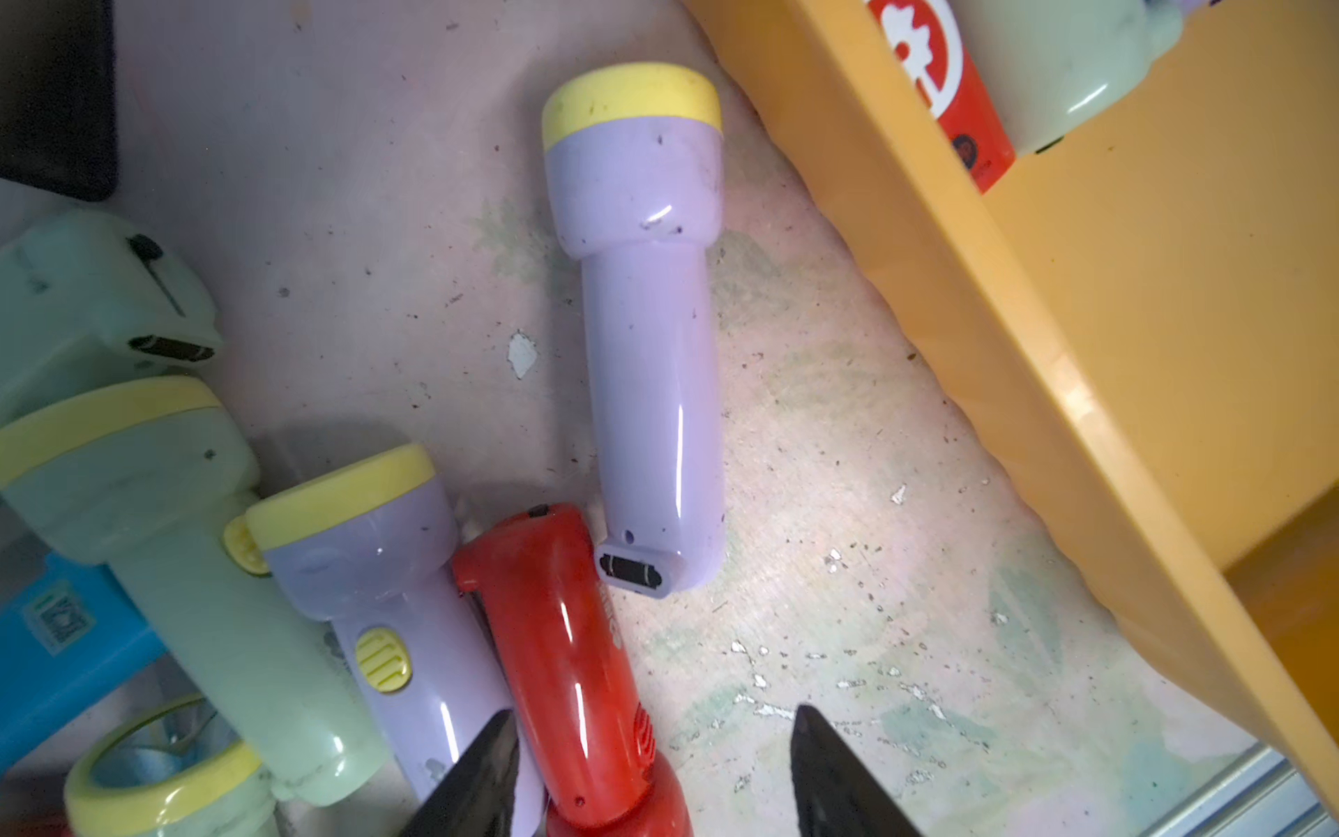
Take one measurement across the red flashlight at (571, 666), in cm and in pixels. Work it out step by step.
Actual size ≈ 3.4 cm
Opposite edges: (513, 692), (621, 645)
Apparent size = sqrt((621 - 513)^2 + (692 - 645)^2) = 118 px
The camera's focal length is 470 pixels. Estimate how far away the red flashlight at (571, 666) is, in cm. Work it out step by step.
Distance = focal length * actual size / apparent size = 470 * 3.4 / 118 = 13.5 cm
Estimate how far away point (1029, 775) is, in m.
0.189
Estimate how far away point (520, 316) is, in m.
0.148
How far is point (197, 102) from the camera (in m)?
0.134
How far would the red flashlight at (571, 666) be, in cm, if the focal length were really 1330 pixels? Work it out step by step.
Distance = focal length * actual size / apparent size = 1330 * 3.4 / 118 = 38.3 cm
